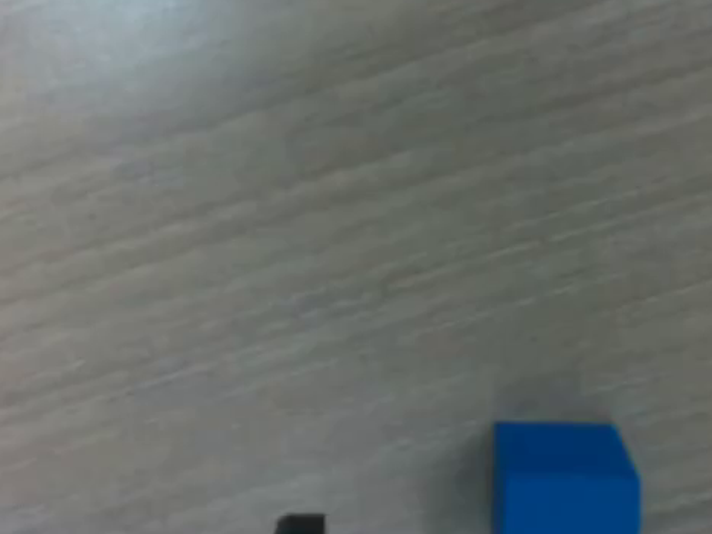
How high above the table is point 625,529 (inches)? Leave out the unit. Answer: 1.1
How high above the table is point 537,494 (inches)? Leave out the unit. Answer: 1.0
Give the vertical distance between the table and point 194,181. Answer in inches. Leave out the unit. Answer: 0.0
